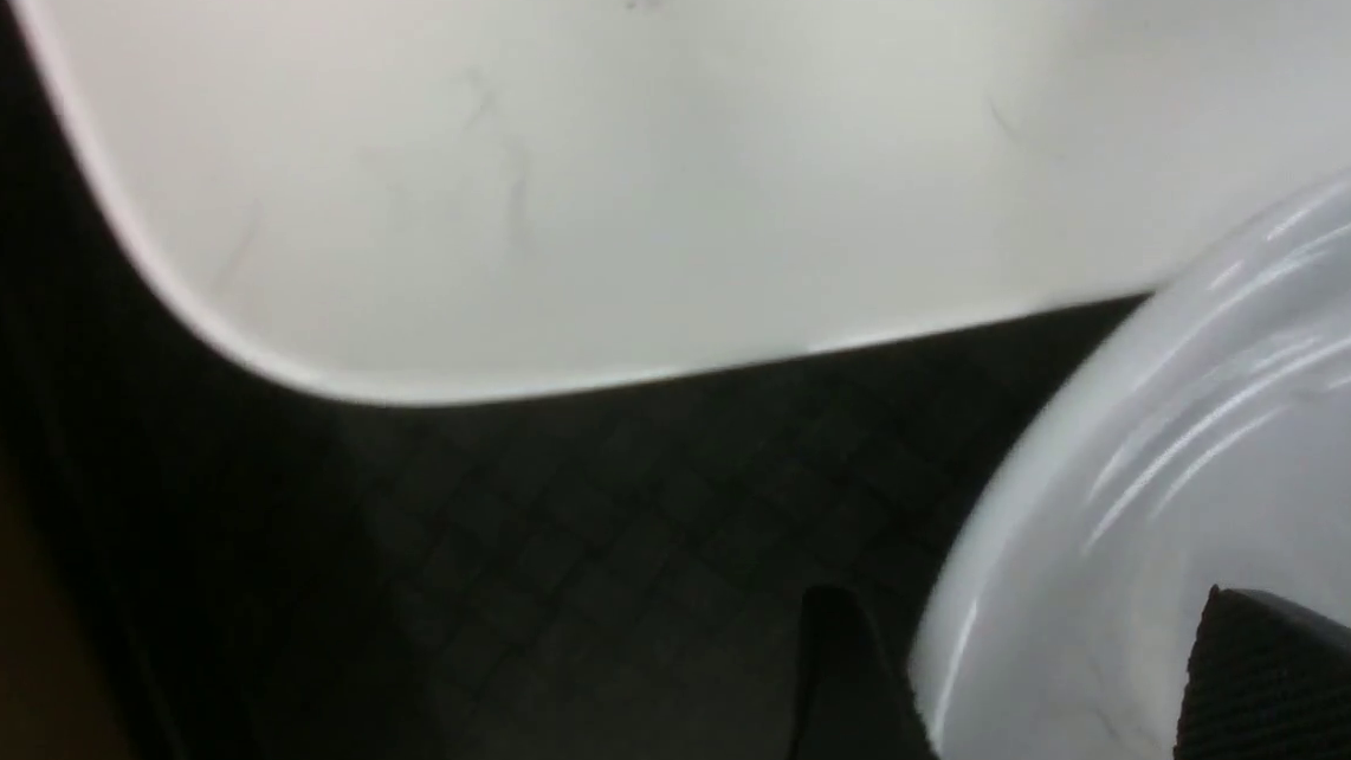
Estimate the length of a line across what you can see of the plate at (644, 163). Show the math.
True size ~ 14.3 cm
Edges: (91, 184), (1301, 184)
Apparent size = 1301 - 91 = 1210 px
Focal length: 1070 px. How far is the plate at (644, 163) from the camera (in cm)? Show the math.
Depth = focal length * true size / apparent size = 1070 * 14.3 / 1210 = 12.6 cm
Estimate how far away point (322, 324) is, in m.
0.14
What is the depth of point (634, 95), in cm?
13.1
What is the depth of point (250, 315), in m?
0.14
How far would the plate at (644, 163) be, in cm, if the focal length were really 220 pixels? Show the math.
Depth = focal length * true size / apparent size = 220 * 14.3 / 1210 = 2.6 cm
